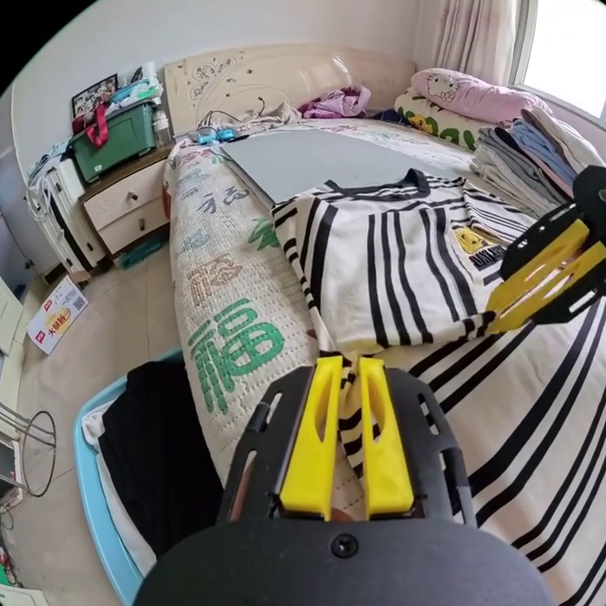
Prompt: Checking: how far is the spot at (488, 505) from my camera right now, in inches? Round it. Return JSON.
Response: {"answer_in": 4}

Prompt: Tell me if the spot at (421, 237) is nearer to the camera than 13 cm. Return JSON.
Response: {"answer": false}

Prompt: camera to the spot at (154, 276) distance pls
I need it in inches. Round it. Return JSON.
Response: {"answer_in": 50}

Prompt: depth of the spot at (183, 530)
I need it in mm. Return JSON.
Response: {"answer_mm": 255}

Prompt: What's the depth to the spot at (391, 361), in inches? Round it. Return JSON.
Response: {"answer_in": 7}

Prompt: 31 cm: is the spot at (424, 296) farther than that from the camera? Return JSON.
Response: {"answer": false}

